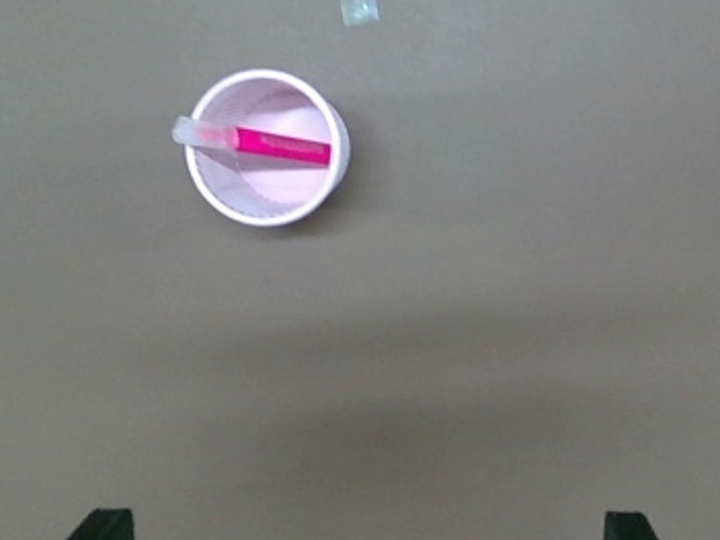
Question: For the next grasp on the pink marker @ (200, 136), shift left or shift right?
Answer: left

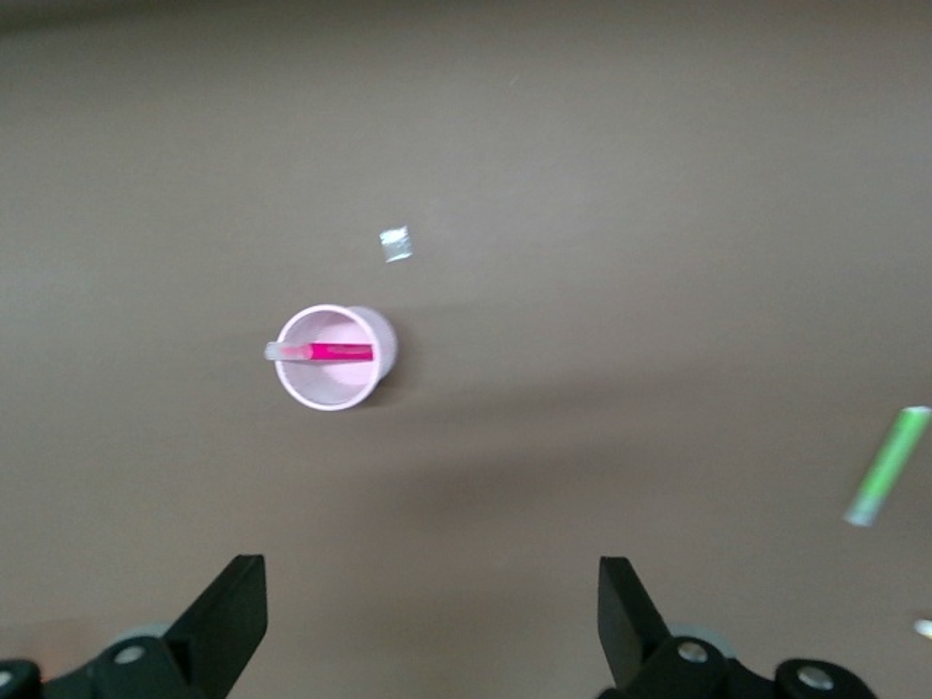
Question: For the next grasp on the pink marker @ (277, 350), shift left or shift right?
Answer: left

